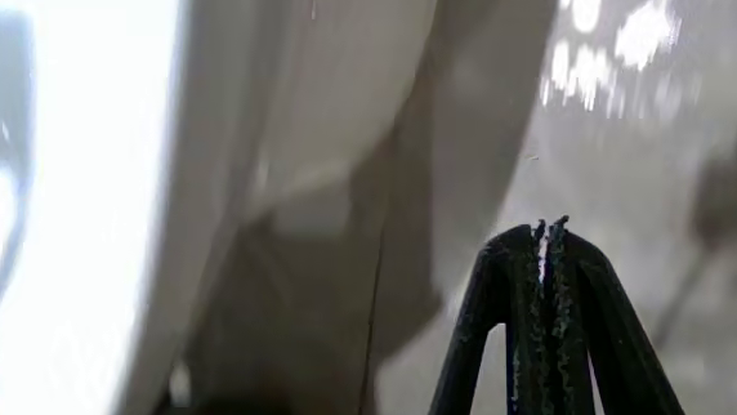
**Camera-wise, the surface at (x=317, y=339) or the surface at (x=108, y=200), which is closer?**
Of the two, the surface at (x=317, y=339) and the surface at (x=108, y=200), the one nearest the camera is the surface at (x=108, y=200).

**Estimate how far from the lens the surface at (x=528, y=62) is.**
The surface at (x=528, y=62) appears at a camera distance of 59.2cm.

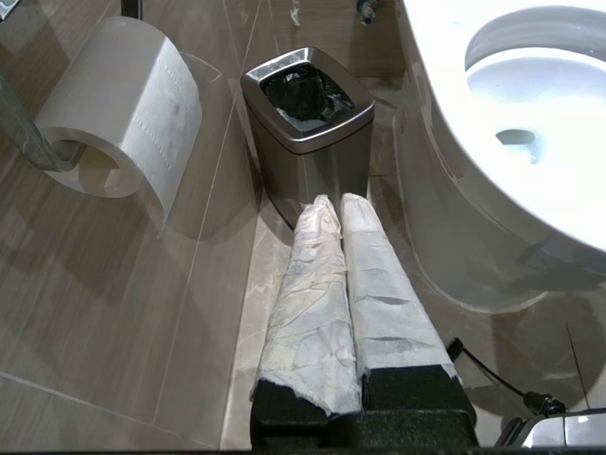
**Camera-wise, the surface at (x=436, y=105) or the bin at (x=307, y=129), which is closer?**
Of the two, the surface at (x=436, y=105) and the bin at (x=307, y=129), the one nearest the camera is the surface at (x=436, y=105).

**Estimate how far from the lens the surface at (x=101, y=189) is.**
The surface at (x=101, y=189) appears at a camera distance of 26.4cm.

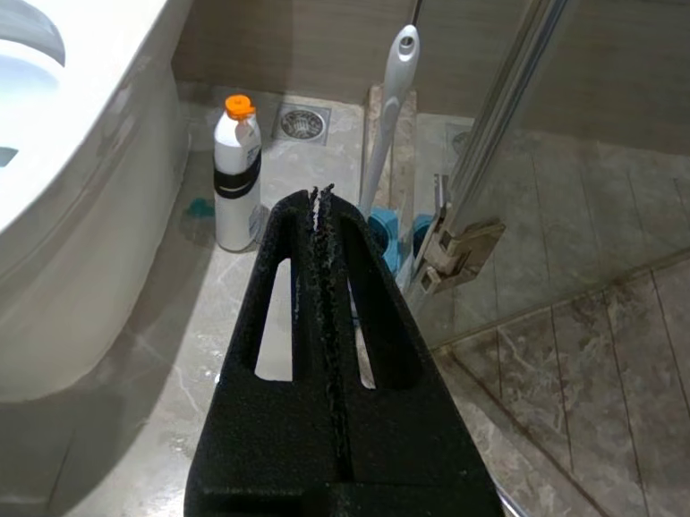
**Camera-wise, the surface at (x=180, y=215) or the orange-capped bottle at (x=235, y=176), which is closer?**
Of the two, the surface at (x=180, y=215) and the orange-capped bottle at (x=235, y=176), the one nearest the camera is the orange-capped bottle at (x=235, y=176).

**Estimate how far from the lens the surface at (x=550, y=272) is.**
The surface at (x=550, y=272) appears at a camera distance of 72.9cm.

